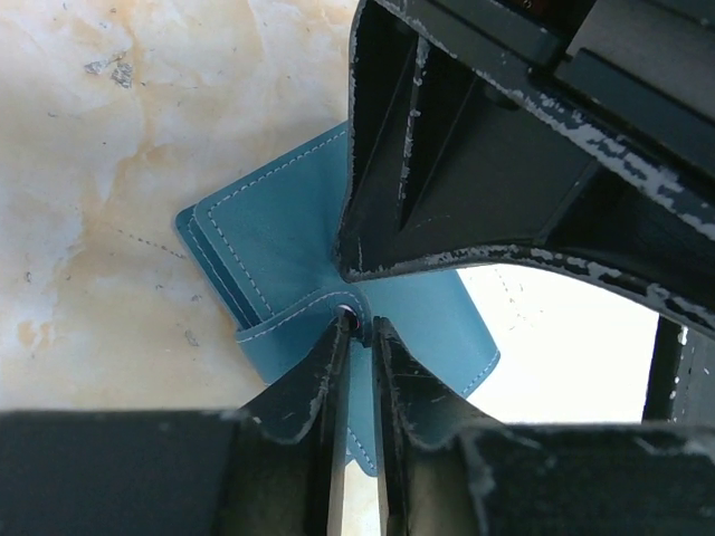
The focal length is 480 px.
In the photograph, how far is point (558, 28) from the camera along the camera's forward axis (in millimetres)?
67

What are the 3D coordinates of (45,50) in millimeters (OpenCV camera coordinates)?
(-93, -65, 143)

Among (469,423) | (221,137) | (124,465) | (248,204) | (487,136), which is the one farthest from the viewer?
(221,137)

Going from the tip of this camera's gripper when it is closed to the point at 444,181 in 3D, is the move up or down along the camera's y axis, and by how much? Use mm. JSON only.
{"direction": "up", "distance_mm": 38}

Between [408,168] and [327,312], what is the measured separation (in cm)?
5.8

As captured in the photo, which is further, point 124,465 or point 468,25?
point 468,25

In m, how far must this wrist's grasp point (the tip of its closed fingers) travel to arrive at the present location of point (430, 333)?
0.029

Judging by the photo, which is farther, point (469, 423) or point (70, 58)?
point (70, 58)

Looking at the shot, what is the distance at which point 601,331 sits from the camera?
231 millimetres

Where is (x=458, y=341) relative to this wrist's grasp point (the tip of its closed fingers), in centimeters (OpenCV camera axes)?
(3.5, 0.7, 2.1)

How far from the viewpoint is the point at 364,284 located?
0.154 meters

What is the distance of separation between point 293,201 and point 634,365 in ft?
0.641

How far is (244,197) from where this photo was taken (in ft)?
0.466

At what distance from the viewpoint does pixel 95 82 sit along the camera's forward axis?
14.8cm

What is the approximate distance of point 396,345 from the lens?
11.7cm

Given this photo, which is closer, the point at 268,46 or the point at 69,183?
the point at 69,183

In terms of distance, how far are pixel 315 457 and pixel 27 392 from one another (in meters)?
0.117

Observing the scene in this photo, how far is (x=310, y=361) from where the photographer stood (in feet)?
0.347

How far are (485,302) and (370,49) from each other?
127 mm

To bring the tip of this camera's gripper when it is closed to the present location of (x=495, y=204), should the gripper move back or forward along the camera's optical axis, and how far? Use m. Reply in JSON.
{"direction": "back", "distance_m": 0.057}

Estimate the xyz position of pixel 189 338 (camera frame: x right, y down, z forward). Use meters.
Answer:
(-0.054, 0.023, 0.156)

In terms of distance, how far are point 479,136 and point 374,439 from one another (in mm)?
101

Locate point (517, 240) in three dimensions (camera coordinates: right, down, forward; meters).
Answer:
(0.028, -0.005, 0.084)

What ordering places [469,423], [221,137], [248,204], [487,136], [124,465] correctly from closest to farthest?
[124,465], [469,423], [487,136], [248,204], [221,137]

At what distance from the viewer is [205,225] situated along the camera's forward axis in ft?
0.453

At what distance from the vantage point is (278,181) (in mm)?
146

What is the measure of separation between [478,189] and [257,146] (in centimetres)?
9.6
